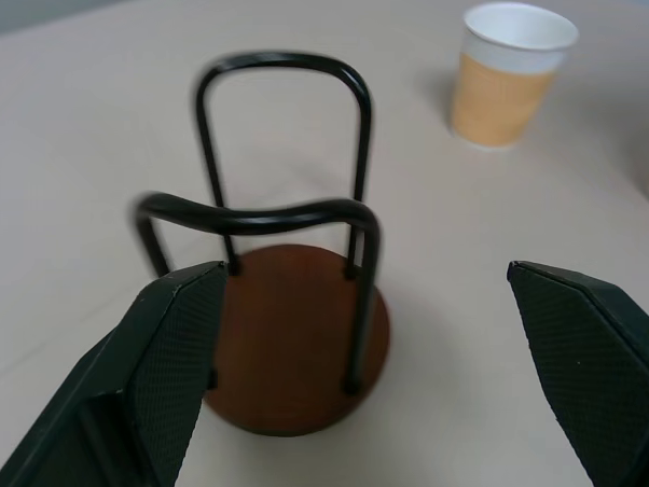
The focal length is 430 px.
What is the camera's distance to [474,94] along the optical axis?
0.986ft

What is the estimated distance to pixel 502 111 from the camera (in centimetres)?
30.0

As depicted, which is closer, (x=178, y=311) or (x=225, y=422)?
(x=178, y=311)

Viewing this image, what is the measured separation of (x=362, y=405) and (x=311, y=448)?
0.030 meters

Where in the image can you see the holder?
[293, 350]

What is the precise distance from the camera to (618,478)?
6.6 centimetres

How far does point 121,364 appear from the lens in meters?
0.061

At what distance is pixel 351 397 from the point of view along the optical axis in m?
0.193

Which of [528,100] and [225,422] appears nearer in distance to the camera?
[225,422]

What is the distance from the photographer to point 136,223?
0.119 metres

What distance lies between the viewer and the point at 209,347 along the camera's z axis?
9.0 centimetres

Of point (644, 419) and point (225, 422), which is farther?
point (225, 422)

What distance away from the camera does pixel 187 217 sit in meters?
0.105

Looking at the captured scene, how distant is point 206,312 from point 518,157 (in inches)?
11.76

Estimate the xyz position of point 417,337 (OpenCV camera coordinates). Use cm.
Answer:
(4.7, 4.8, 21.6)

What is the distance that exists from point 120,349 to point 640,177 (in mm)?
359

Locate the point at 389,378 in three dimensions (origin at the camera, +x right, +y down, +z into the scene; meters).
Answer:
(0.031, 0.065, 0.203)

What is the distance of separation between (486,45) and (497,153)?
0.273ft
